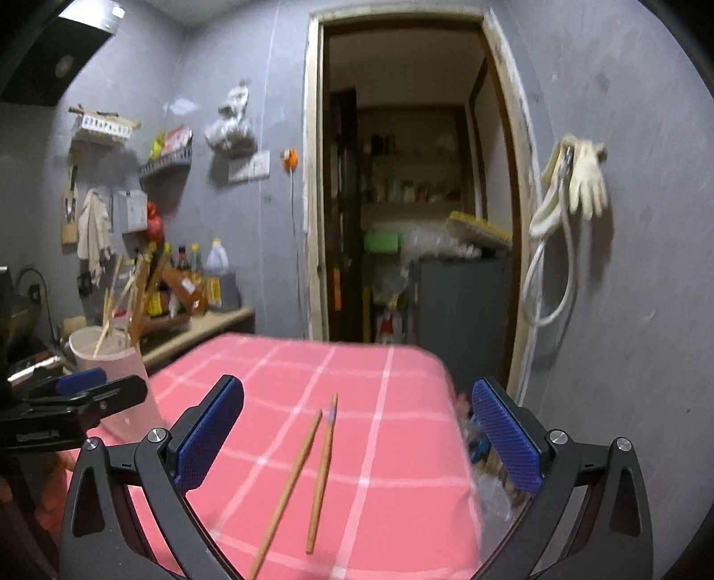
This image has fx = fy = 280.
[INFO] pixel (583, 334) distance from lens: 57 cm
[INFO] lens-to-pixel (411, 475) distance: 22 cm
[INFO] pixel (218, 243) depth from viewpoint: 85 cm
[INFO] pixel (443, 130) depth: 180 cm
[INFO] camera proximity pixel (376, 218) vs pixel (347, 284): Pixel (347, 284)
